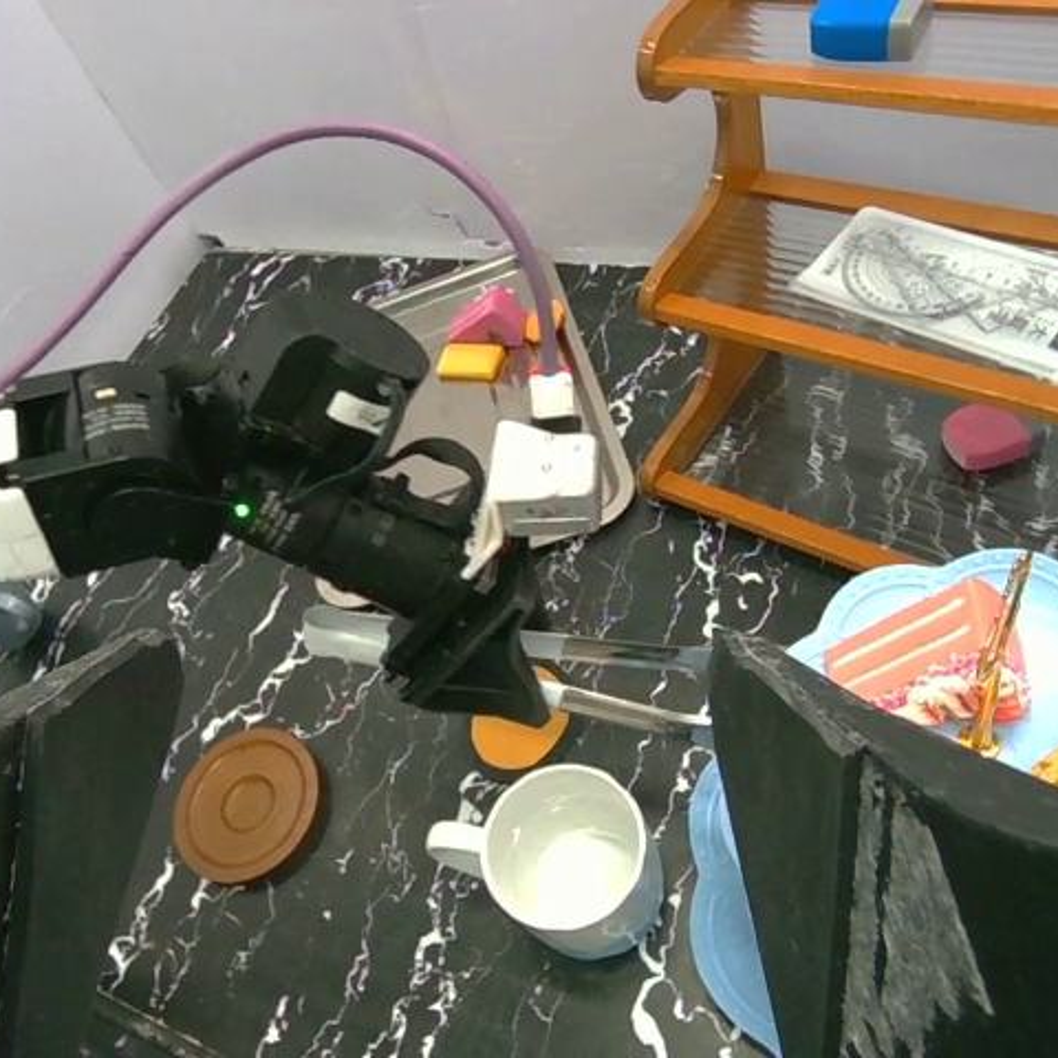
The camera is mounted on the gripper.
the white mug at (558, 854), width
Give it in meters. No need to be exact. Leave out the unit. 0.11
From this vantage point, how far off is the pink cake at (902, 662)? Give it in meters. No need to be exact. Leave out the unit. 0.35
